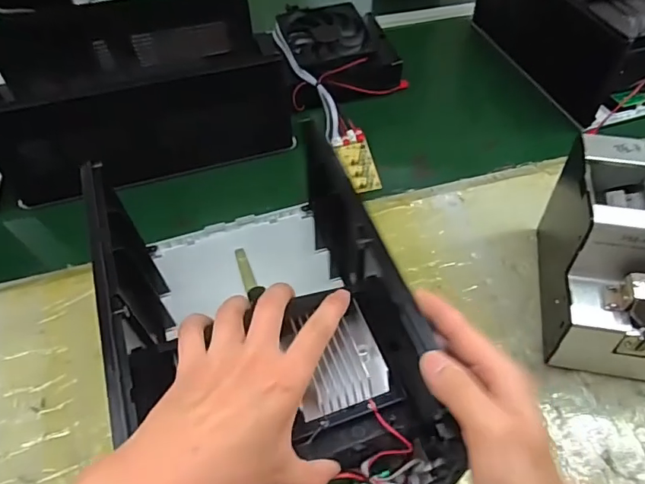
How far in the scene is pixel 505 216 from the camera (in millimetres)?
576

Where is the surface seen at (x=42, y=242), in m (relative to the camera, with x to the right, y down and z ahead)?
(-0.334, 0.003, 0.618)

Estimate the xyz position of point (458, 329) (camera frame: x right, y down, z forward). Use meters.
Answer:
(0.091, 0.059, 0.315)

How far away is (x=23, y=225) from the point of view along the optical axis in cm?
62.1

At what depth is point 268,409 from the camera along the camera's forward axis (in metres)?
0.281

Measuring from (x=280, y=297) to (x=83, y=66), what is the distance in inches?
21.57

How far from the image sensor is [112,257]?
1.245 ft

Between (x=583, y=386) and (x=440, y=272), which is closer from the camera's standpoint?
(x=583, y=386)

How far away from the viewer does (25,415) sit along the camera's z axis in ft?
1.435

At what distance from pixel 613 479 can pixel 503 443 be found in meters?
0.202

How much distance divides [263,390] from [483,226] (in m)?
0.375

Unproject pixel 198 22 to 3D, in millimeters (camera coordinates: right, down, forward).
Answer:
(-169, -302, 721)

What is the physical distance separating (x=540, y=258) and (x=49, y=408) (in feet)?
1.677

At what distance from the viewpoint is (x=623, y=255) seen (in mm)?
407

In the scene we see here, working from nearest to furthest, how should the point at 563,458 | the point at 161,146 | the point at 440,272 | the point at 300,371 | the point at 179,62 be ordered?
1. the point at 300,371
2. the point at 563,458
3. the point at 440,272
4. the point at 161,146
5. the point at 179,62

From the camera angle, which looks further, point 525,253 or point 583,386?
point 525,253

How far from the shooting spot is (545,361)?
0.451 m

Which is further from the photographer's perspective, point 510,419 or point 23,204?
point 23,204

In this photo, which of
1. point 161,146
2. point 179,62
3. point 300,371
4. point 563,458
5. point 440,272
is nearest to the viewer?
point 300,371

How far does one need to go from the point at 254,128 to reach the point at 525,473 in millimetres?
515

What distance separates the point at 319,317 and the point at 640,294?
27.5cm

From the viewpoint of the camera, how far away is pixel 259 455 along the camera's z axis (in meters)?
0.272

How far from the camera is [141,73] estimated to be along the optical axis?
29.06 inches
